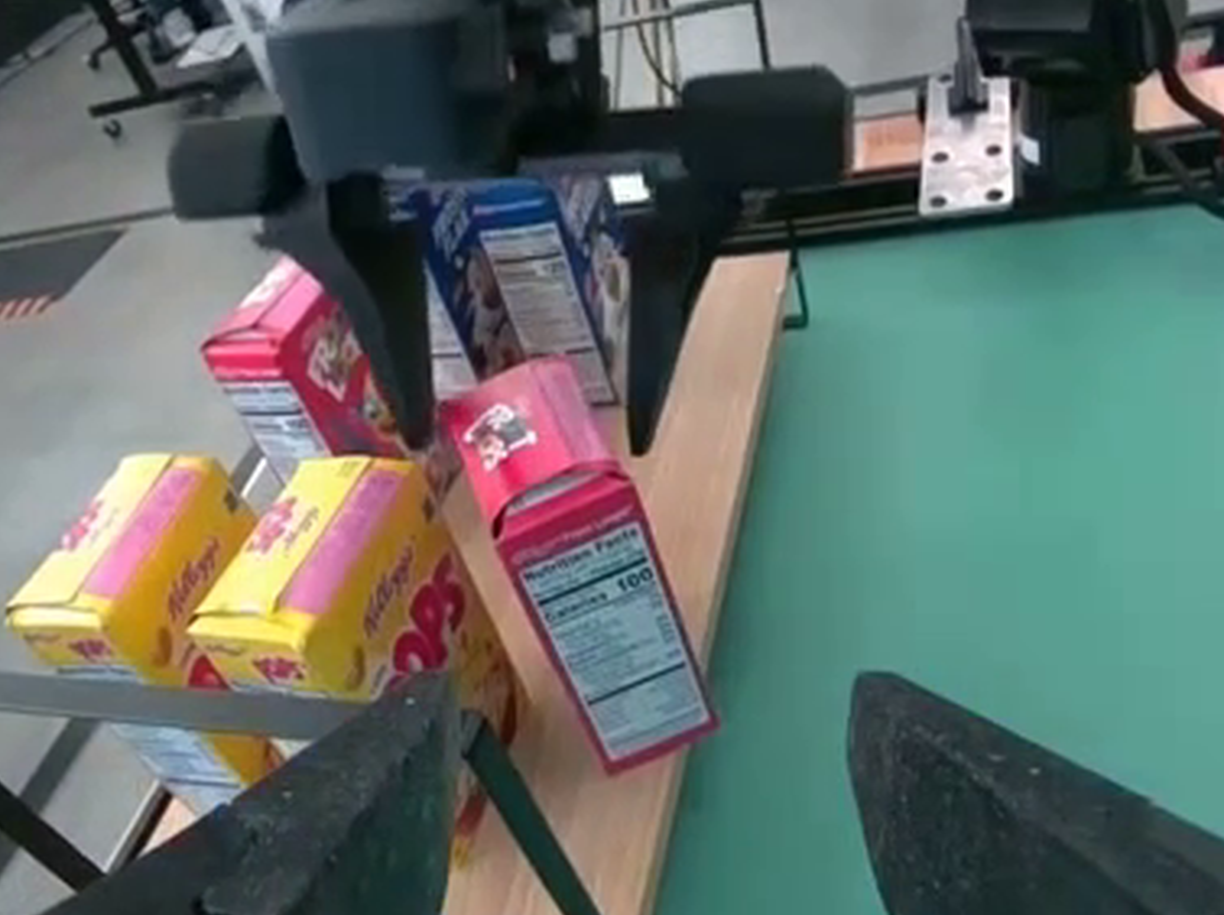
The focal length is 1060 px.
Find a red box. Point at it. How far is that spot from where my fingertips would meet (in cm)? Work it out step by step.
Where the fingertips would meet: pixel (659, 716), depth ≈ 11.0 cm
Red box: pixel (563, 507), depth ≈ 27.9 cm
Ahead = object depth - fingertip depth = 27.9 - 11.0 = 16.9 cm
Right of the fingertips ≈ -1.0 cm
Down from the fingertips ≈ -2.6 cm
Distance = √(ahead² + right² + down²) = √(16.9² + (-1.0)² + (-2.6)²) = 17.1 cm
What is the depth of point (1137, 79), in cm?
52.0
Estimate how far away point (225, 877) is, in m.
0.064
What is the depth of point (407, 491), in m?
0.310
